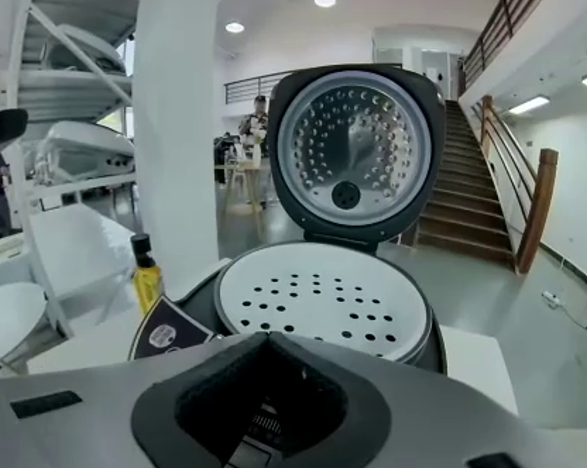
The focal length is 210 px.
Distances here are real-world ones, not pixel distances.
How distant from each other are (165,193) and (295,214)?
22.60 inches

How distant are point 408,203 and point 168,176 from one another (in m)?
0.741

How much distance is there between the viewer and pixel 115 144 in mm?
665

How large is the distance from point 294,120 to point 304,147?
1.80 inches

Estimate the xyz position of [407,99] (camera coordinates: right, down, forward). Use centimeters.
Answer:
(15.8, -18.1, 24.7)

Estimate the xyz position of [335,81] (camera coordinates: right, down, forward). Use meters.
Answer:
(0.063, -0.216, 0.263)

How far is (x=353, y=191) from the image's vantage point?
0.335 m

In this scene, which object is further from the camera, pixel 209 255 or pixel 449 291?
pixel 449 291

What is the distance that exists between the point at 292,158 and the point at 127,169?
2.852 feet

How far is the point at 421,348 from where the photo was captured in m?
0.160

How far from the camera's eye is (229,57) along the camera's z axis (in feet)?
19.919

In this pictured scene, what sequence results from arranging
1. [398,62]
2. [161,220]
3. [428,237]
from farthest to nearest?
1. [398,62]
2. [428,237]
3. [161,220]

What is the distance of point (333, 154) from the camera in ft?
1.071

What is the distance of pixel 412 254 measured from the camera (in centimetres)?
204.8

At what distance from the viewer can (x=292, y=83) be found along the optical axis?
0.910ft

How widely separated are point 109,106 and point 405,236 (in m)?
2.726

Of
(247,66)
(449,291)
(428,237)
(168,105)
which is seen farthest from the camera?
(247,66)

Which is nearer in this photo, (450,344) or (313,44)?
(450,344)

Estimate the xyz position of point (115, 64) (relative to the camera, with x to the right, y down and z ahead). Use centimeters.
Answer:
(-72.8, -72.3, 56.1)

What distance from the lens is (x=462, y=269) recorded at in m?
1.754

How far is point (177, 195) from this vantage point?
0.724 meters

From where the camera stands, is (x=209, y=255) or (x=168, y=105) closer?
(x=168, y=105)

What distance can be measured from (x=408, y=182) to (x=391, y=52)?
24.888 ft
